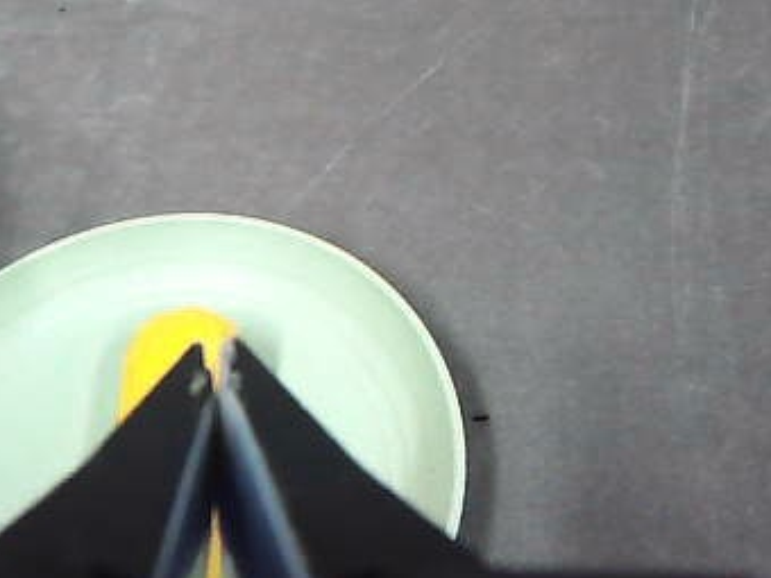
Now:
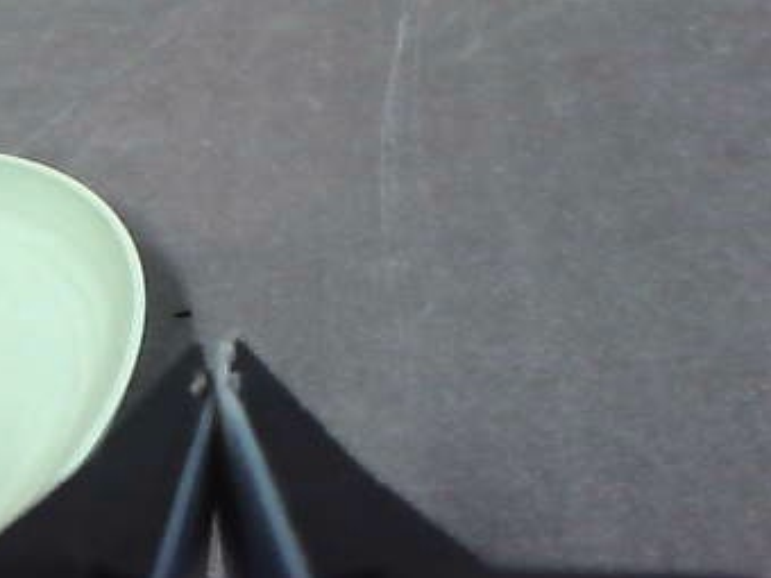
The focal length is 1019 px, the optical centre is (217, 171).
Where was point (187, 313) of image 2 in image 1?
[485, 418]
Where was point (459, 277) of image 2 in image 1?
[760, 412]
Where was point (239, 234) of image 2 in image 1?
[529, 328]
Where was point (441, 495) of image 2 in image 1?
out of view
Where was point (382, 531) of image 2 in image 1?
on the gripper
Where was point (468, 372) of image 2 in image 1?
out of view
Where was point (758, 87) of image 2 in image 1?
out of view
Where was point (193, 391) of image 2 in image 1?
on the gripper
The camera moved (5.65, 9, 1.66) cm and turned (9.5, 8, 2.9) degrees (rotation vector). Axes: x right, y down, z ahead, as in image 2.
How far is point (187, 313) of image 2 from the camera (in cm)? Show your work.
Match in image 1: (485, 418)
Lens distortion: small
Corrected for the turn = (485, 418) rotated by (-9.5, -8, -2.9) degrees = (364, 585)
Disparity in y = 585 - 313 = 272 px
Pixels from centre = 585 - 171 = 414 px
Depth = (focal length · move down - pixels from centre · move ahead) / disparity = (1019 · 9 - 414 · 1.66) / 272 = (9171 - 687.24) / 272 = 8483.76 / 272 = 31.2 cm
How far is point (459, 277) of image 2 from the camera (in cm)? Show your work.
Match in image 1: (760, 412)
Lens distortion: small
Corrected for the turn = (760, 412) rotated by (-9.5, -8, -2.9) degrees = (626, 553)
Disparity in y = 553 - 277 = 276 px
Pixels from centre = 553 - 171 = 382 px
Depth = (focal length · move down - pixels from centre · move ahead) / disparity = (1019 · 9 - 382 · 1.66) / 276 = (9171 - 634.12) / 276 = 8536.88 / 276 = 30.9 cm
